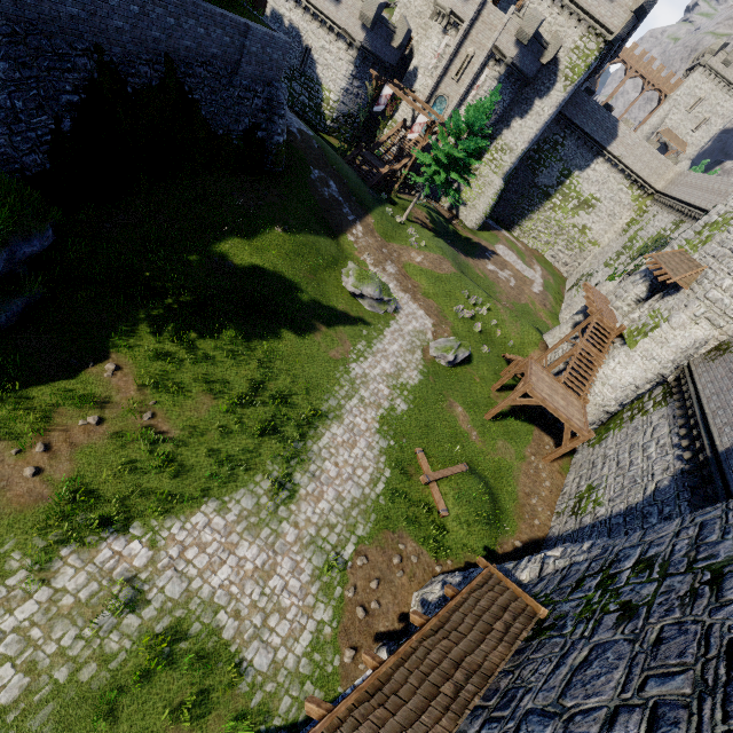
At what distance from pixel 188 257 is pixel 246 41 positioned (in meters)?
10.6

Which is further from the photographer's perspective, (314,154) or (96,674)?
(314,154)

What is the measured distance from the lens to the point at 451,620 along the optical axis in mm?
6957

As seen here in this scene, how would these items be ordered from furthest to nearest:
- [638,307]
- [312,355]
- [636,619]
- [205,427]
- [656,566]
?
1. [638,307]
2. [312,355]
3. [205,427]
4. [656,566]
5. [636,619]

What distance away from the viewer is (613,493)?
15266 mm

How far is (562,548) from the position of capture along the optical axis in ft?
31.9

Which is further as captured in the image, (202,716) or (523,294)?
(523,294)

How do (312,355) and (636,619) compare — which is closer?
(636,619)

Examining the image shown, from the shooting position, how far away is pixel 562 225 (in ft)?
158

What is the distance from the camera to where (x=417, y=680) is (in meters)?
5.75

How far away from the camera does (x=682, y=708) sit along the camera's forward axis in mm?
3400

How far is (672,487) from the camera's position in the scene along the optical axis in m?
12.8

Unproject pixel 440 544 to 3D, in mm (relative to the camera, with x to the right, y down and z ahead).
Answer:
(2770, 6678, 13742)

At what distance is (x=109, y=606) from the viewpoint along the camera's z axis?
8.16 m

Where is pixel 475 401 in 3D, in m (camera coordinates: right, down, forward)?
(6.26, 2.00, 20.98)

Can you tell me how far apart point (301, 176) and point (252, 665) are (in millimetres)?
25416

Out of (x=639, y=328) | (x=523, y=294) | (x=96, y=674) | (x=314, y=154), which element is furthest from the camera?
(x=523, y=294)

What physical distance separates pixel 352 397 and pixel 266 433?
4.53 m

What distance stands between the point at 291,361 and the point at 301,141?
62.5 feet

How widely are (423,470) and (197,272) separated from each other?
1261 cm

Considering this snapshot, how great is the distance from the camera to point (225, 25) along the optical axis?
1547cm

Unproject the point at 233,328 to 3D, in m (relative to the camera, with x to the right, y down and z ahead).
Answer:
(-5.57, -1.60, 15.30)

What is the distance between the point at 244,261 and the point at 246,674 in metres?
15.1
